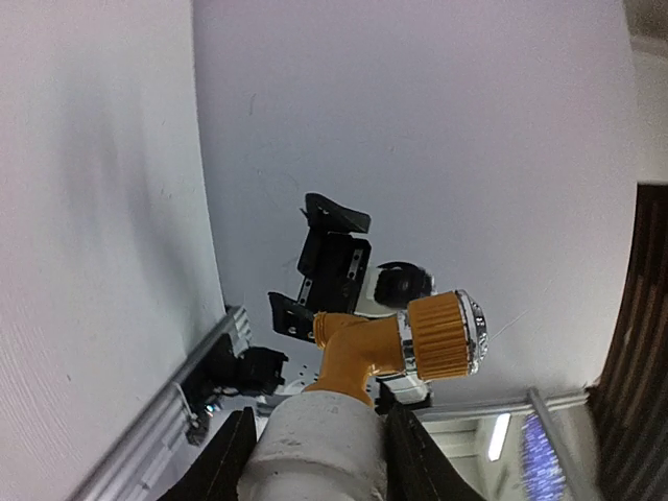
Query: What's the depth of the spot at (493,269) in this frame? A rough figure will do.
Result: 70 cm or so.
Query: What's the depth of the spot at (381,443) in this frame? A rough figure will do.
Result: 8 cm or so.
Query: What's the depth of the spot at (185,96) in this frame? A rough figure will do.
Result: 61 cm or so.
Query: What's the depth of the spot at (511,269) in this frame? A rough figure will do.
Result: 69 cm or so.
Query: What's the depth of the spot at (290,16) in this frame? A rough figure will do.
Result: 62 cm or so.
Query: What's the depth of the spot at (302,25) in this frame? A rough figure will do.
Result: 62 cm or so.
